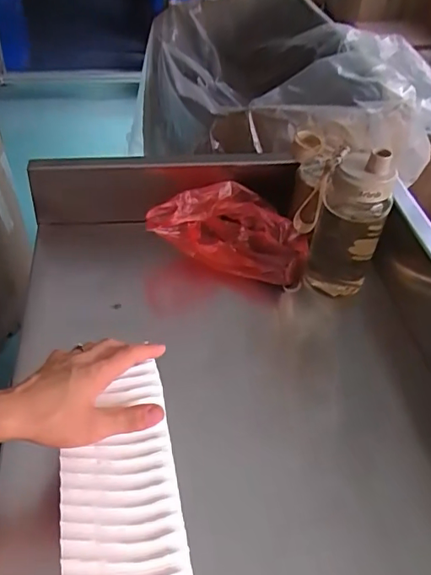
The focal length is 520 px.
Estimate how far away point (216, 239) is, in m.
0.683
